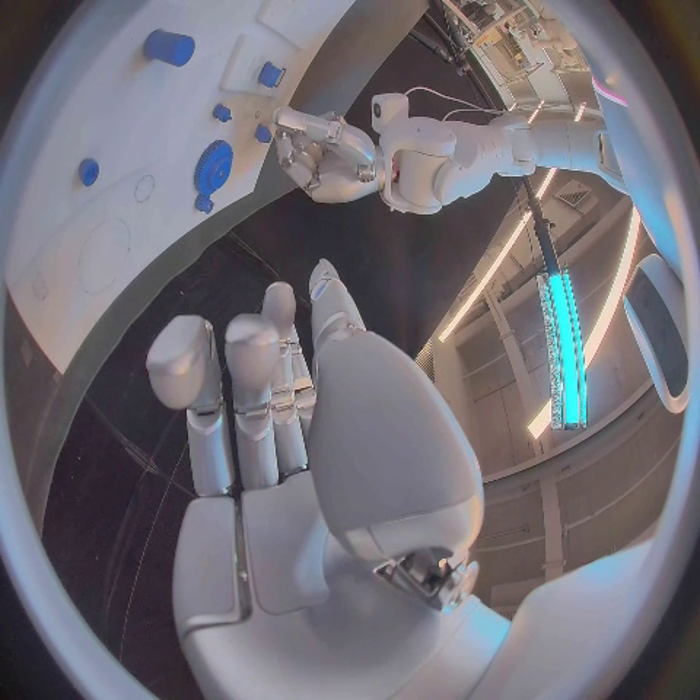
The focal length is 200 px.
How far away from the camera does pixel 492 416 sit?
2.173m

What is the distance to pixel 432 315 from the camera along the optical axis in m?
1.328

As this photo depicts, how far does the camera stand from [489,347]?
7.942ft

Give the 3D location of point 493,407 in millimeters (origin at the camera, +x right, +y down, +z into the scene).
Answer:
(2086, 651, 2211)

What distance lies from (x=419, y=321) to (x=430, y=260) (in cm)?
36.6

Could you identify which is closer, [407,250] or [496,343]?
[407,250]

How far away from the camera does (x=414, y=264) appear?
1121 mm

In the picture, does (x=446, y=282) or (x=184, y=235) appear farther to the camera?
(x=446, y=282)

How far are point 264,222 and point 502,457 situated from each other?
9.676ft

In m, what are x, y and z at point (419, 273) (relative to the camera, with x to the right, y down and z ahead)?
(0.480, -0.383, 1.153)

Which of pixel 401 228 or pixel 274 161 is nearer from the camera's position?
pixel 274 161

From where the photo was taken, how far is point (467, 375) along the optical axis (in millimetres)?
2538

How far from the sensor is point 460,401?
7.168ft

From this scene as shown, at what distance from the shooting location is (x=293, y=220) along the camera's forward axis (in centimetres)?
86.4

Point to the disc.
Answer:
(213, 164)

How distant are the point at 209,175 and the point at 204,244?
0.143m

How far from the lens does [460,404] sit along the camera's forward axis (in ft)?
7.070

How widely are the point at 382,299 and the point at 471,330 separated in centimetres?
239.9
